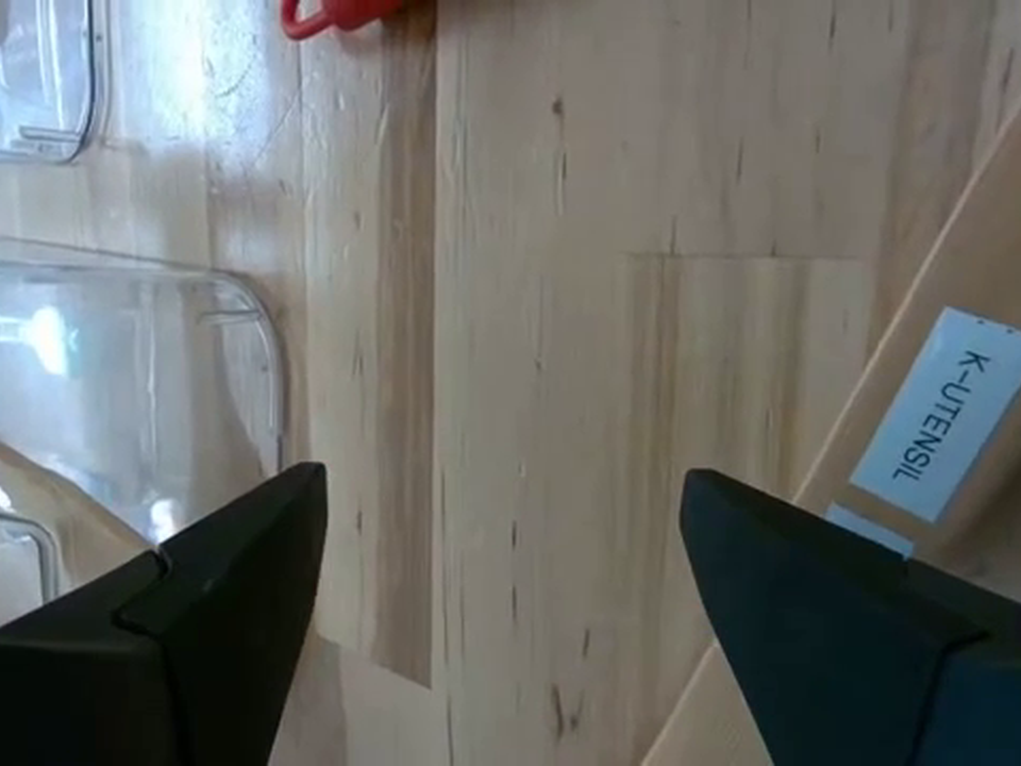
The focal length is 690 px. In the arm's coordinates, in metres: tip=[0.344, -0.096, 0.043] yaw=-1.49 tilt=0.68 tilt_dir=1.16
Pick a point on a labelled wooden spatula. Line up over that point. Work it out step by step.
Labelled wooden spatula: pixel (947, 426)
Going straight down, the gripper lands at: (601, 473)
Error right in the image ≈ 0.057 m
Error up in the image ≈ 0.013 m
Image right, in the arm's axes = (cos(yaw), sin(yaw)) = (cos(-1.49), sin(-1.49)) = (0.081, -0.997)
Image up, in the arm's axes = (-sin(yaw), cos(yaw)) = (0.997, 0.081)
Move = error right × image right + error up × image up = 0.057 × (0.081, -0.997) + 0.013 × (0.997, 0.081) = (0.018, -0.056) m
Target = tip + move = (0.344, -0.096) + (0.018, -0.056) = (0.362, -0.152) m
Length of the move = √(0.018² + (-0.056)²) = 0.059 m
Lined up already (within 0.02 m)? 0.059 ≥ 0.02, so no
